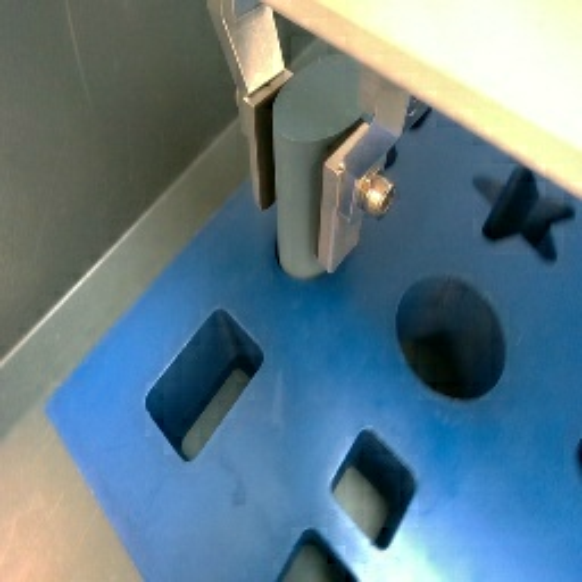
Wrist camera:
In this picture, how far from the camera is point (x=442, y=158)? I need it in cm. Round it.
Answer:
18 cm
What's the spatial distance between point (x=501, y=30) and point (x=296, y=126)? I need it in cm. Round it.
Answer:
6 cm
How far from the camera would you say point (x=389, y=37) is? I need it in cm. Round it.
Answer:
7 cm
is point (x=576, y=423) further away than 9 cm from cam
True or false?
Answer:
True
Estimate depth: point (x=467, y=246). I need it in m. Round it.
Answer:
0.16 m
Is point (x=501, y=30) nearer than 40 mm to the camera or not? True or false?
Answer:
False
